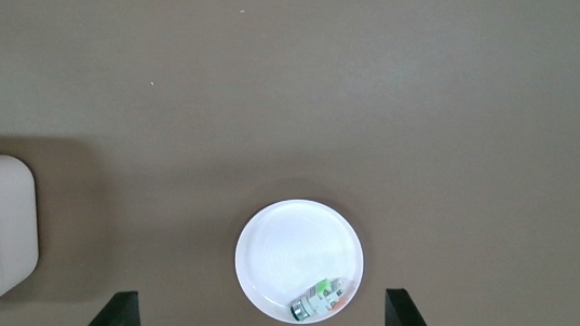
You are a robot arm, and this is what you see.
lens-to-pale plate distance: 0.613 m
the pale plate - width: 0.186 m
